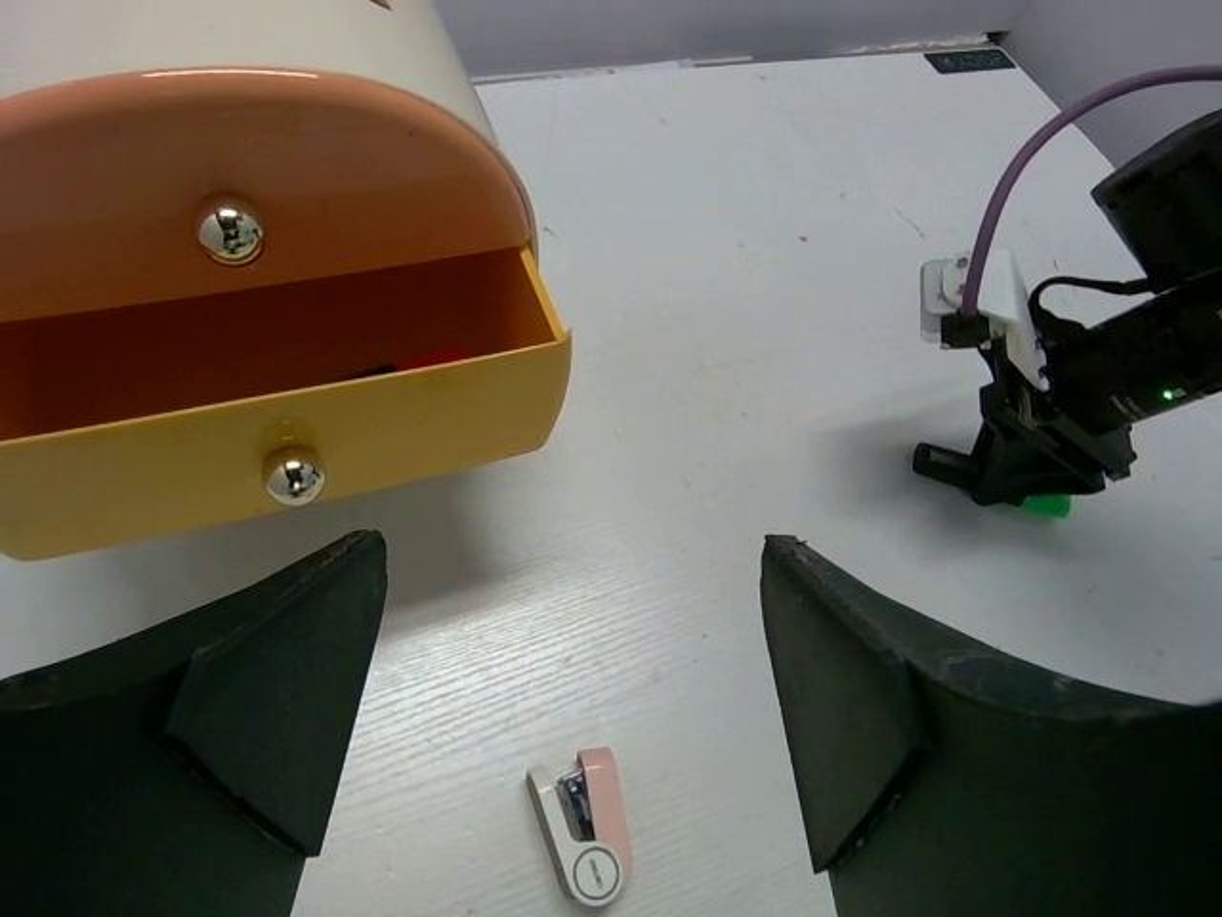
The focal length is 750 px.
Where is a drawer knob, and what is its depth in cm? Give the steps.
Location: (294, 478)
Endpoints: (264, 476), (325, 476)
Size in pixels = 325 - 264 = 61 px
Real size ~ 2.1 cm
Depth = focal length * real size / size in pixels = 750 * 2.1 / 61 = 25.8 cm
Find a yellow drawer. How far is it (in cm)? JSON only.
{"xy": [167, 463], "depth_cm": 26.1}
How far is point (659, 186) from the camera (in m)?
0.597
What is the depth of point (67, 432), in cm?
23.3
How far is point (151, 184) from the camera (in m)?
0.222
